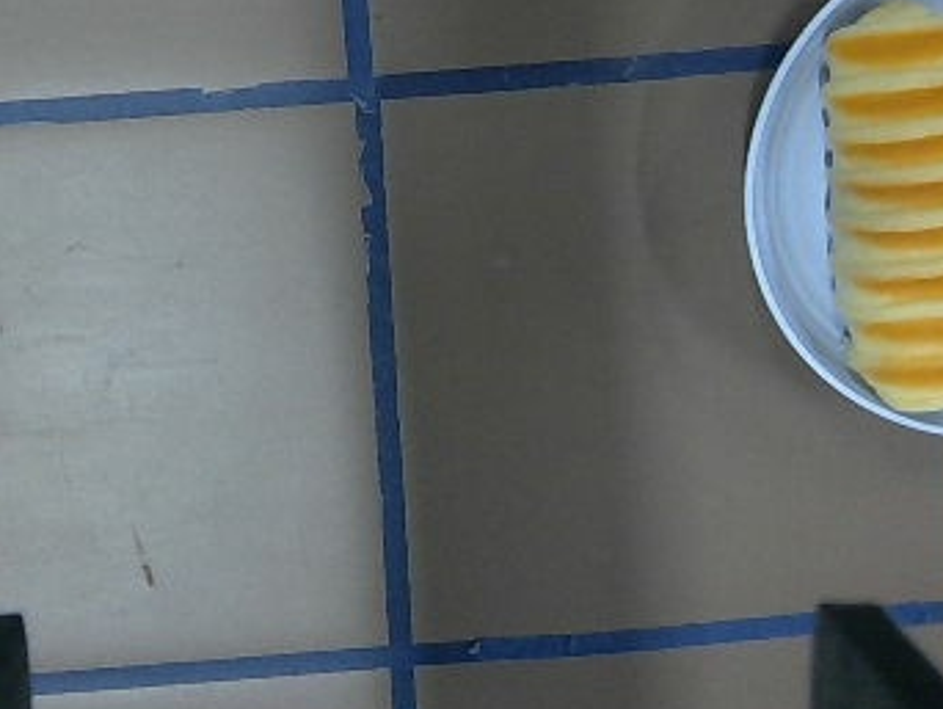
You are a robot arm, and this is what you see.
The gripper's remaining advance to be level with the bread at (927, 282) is 30.8 cm.
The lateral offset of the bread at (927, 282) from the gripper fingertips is 20.9 cm to the right.
